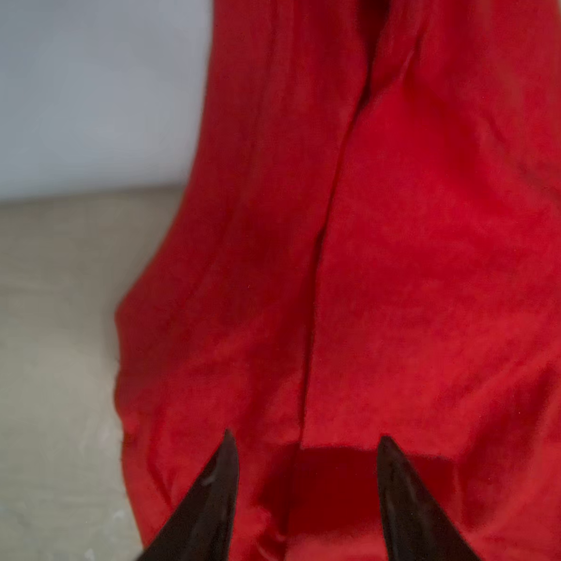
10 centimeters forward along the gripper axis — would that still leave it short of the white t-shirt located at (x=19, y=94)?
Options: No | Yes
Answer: No
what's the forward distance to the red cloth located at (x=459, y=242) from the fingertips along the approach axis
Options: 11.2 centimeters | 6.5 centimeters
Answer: 6.5 centimeters
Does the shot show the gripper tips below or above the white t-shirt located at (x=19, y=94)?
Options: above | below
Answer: below
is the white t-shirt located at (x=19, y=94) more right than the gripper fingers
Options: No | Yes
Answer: No
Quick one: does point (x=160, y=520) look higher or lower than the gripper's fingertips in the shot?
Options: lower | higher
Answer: lower
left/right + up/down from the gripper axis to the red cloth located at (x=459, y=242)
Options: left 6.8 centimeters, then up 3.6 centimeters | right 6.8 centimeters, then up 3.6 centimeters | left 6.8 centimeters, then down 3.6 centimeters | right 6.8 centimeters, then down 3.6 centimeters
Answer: right 6.8 centimeters, then up 3.6 centimeters
